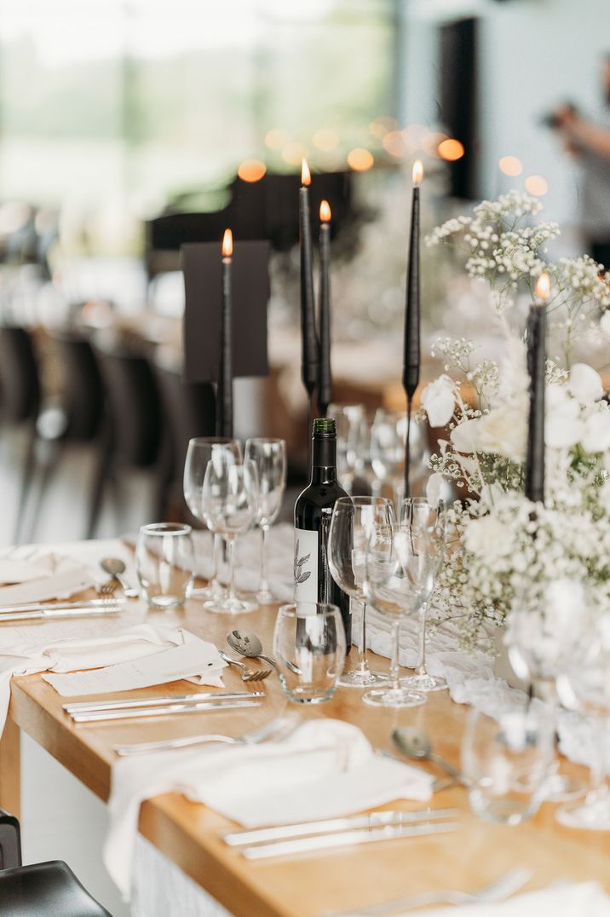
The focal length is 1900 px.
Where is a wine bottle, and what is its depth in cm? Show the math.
Position in the image: (319, 526)
Opposite edges: (319, 418), (348, 648)
Span in the image = √((348 - 319)² + (648 - 418)²) = 232 px
True span ≈ 28.2 cm
Distance from the camera = focal length · true span / span in the image = 1900 · 28.2 / 232 = 230.9 cm
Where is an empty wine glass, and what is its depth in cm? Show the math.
Position in the image: (434, 530)
Opposite edges: (422, 497), (426, 689)
Span in the image = √((426 - 422)² + (689 - 497)²) = 192 px
True span ≈ 21.8 cm
Distance from the camera = focal length · true span / span in the image = 1900 · 21.8 / 192 = 215.7 cm
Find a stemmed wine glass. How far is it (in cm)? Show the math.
Position in the image: (399, 594)
Opposite edges: (392, 510), (392, 706)
Span in the image = 706 - 510 = 196 px
True span ≈ 21.9 cm
Distance from the camera = focal length · true span / span in the image = 1900 · 21.9 / 196 = 212.3 cm
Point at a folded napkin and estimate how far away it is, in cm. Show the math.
Position in the image: (261, 783)
Opposite edges: (109, 805), (428, 775)
Span in the image = √((428 - 109)² + (805 - 775)²) = 320 px
True span ≈ 31.5 cm
Distance from the camera = focal length · true span / span in the image = 1900 · 31.5 / 320 = 187.0 cm
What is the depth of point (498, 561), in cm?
200.7
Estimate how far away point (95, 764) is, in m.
1.98
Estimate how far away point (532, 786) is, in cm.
178.1
